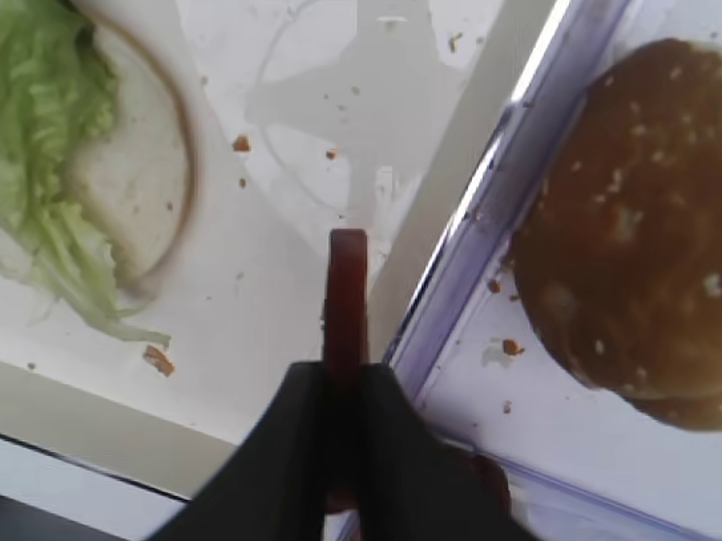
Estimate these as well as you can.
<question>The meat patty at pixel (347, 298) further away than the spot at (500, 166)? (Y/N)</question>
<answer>N</answer>
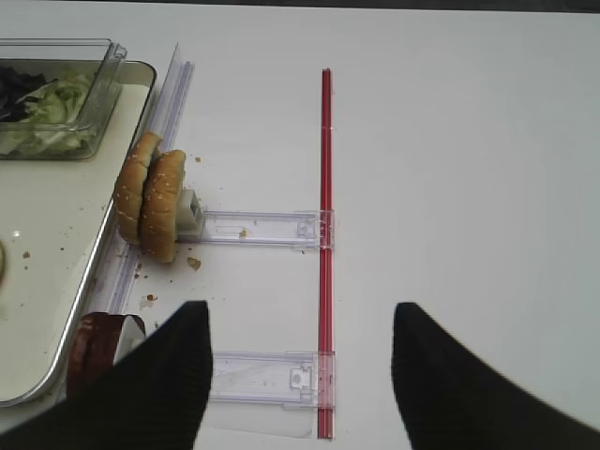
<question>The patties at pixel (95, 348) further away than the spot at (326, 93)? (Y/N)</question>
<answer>N</answer>
